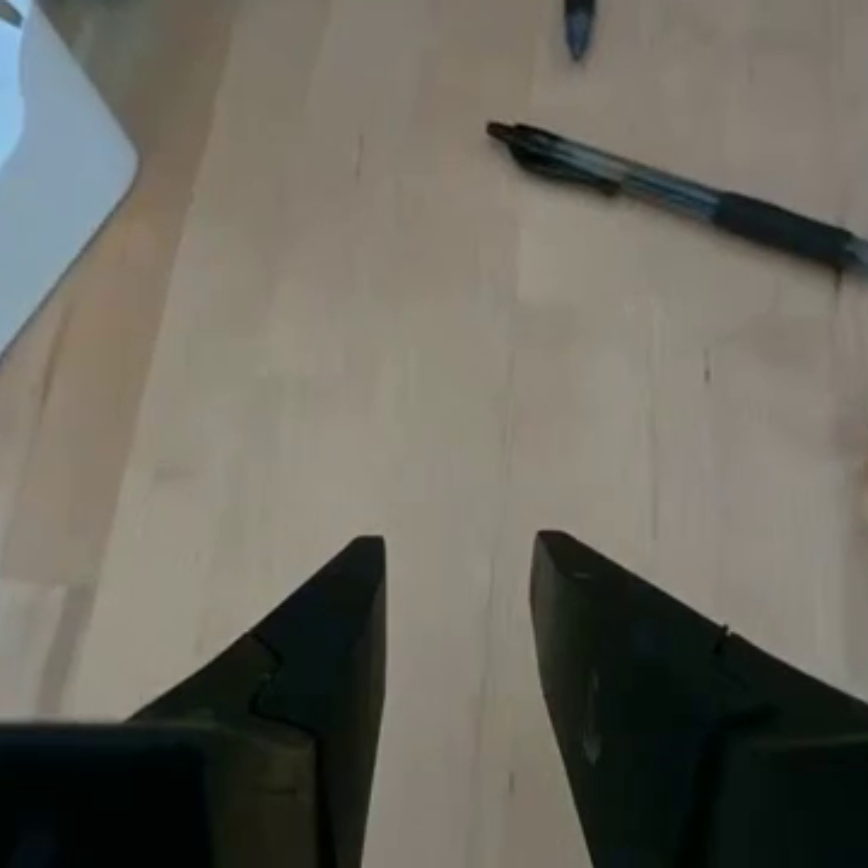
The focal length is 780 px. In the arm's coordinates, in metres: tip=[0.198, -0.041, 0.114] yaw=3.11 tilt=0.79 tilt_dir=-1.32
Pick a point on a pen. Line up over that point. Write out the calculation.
Pen: at (553, 157)
Spot straight below the gripper: (529, 680)
Offset right in the image ~ 0.023 m
Offset up in the image ~ 0.174 m
Image right, in the arm's axes = (cos(yaw), sin(yaw)) = (cos(3.11), sin(3.11)) = (-1.000, 0.032)
Image up, in the arm's axes = (-sin(yaw), cos(yaw)) = (-0.032, -1.000)
Move = offset right * image right + offset up * image up = 0.023 * (-1.000, 0.032) + 0.174 * (-0.032, -1.000) = (-0.029, -0.173) m
Target = tip + move = (0.198, -0.041) + (-0.029, -0.173) = (0.169, -0.214) m
Distance to move = sqrt((-0.029)**2 + (-0.173)**2) = 0.175 m
Lined up before moving (within 0.02 m)? 0.175 >= 0.02, so no
